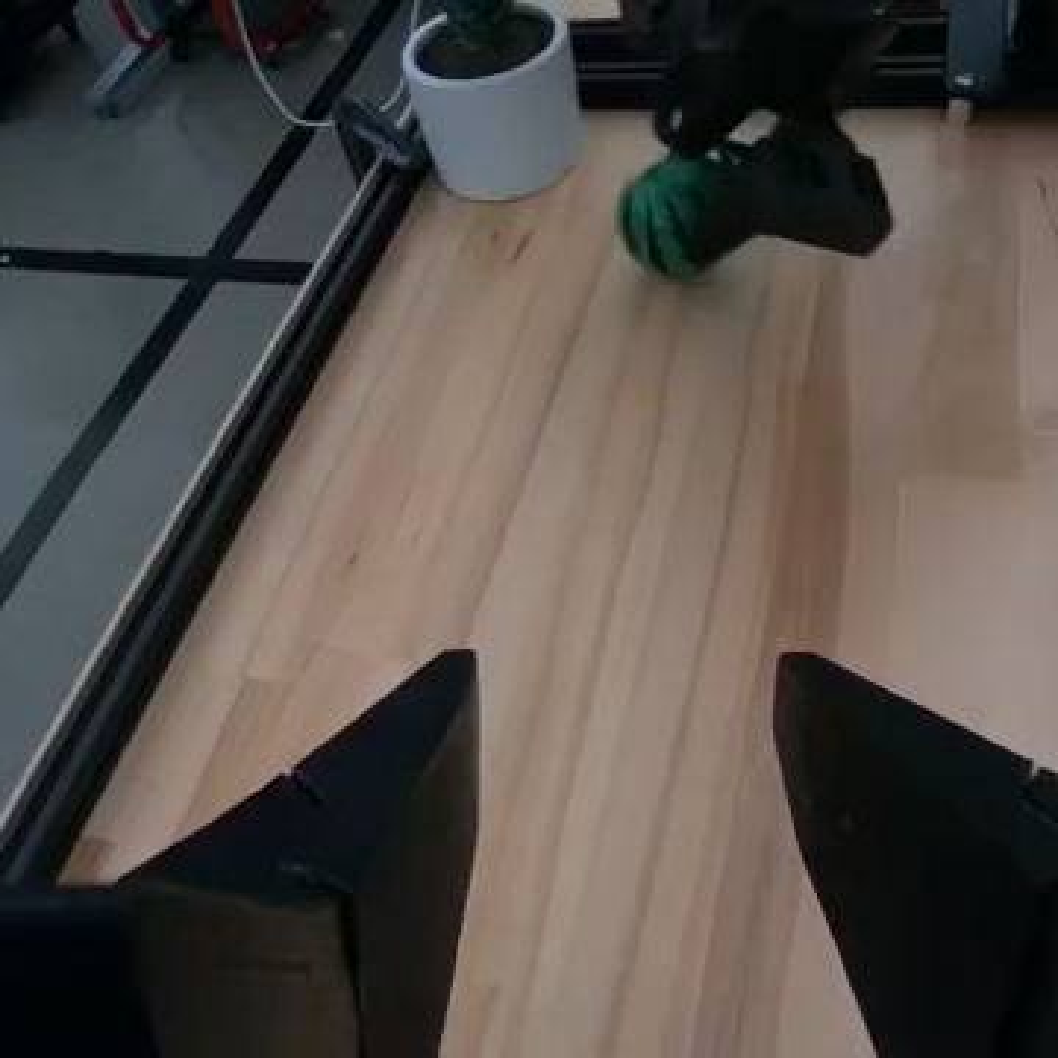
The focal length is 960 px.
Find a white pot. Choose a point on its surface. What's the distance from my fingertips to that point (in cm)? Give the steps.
Where the fingertips would meet: at (634, 704), depth ~ 11.0 cm
White pot: at (498, 119), depth ~ 51.9 cm
Ahead = object depth - fingertip depth = 51.9 - 11.0 = 40.9 cm
Right of the fingertips ~ -3.7 cm
Down from the fingertips ~ -24.9 cm
Straight-line distance = sqrt(ahead**2 + right**2 + down**2) = sqrt(40.9**2 + (-3.7)**2 + (-24.9)**2) = 48.0 cm
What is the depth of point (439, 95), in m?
0.516
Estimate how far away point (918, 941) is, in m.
0.075
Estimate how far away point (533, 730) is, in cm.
36.7
